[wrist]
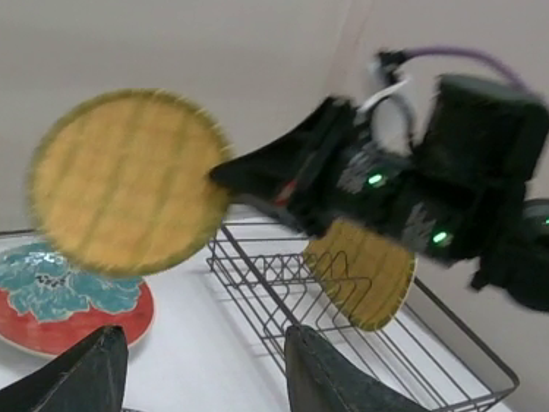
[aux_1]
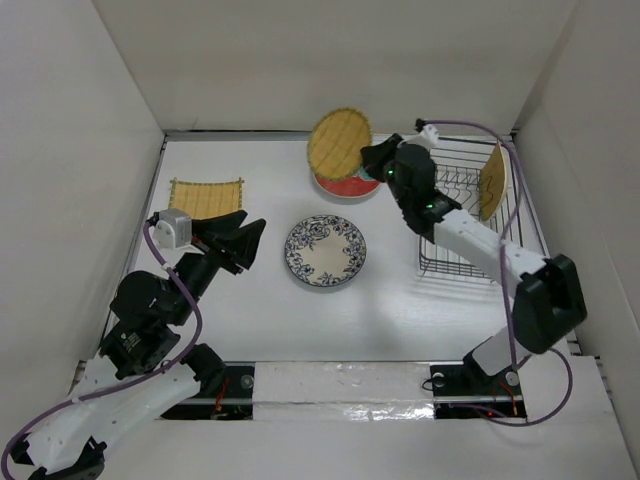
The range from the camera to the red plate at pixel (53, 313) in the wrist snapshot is 65.1 cm.
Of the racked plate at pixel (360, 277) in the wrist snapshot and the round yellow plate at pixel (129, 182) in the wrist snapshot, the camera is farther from the racked plate.
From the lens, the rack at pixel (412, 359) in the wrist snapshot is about 83.5 cm away.
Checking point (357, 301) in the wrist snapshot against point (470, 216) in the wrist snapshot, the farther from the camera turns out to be point (357, 301) in the wrist snapshot.
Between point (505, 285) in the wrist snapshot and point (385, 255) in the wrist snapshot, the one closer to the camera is point (505, 285) in the wrist snapshot.
